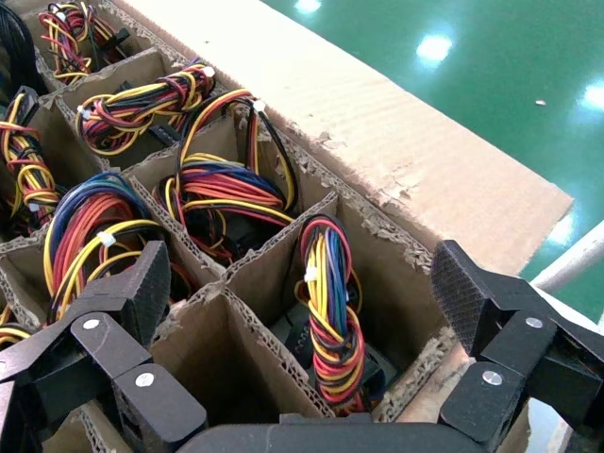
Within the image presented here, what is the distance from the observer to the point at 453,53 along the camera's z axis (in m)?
1.776

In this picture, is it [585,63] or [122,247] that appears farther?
[585,63]

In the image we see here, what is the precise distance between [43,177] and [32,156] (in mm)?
13

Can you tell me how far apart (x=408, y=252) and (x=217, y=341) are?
0.361 feet

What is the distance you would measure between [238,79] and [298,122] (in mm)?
54

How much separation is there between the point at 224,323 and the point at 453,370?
0.110 meters

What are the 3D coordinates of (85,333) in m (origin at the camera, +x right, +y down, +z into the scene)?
(-0.051, 0.025, 0.092)

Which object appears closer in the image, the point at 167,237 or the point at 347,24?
the point at 167,237

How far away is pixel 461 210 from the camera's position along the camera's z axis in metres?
0.221

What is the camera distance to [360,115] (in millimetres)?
266

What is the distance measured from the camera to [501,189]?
0.248m

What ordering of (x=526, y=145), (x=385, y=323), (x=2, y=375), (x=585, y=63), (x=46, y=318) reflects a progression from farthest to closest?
1. (x=585, y=63)
2. (x=526, y=145)
3. (x=385, y=323)
4. (x=46, y=318)
5. (x=2, y=375)

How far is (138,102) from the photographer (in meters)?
0.207

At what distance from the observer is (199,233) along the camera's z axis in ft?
0.804

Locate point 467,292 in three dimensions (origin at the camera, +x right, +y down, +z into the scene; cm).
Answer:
(4.9, 2.0, 12.6)

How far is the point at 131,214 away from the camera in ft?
0.702

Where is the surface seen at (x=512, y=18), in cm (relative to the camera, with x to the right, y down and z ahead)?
(95.8, -95.0, 194.6)

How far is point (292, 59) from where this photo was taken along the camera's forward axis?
304 millimetres

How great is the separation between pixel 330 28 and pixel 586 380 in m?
1.988

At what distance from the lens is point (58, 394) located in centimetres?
8.9

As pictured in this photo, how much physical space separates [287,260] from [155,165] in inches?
3.82

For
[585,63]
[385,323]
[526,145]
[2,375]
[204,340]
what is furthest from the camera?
[585,63]

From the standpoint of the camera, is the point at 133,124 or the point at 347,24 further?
the point at 347,24
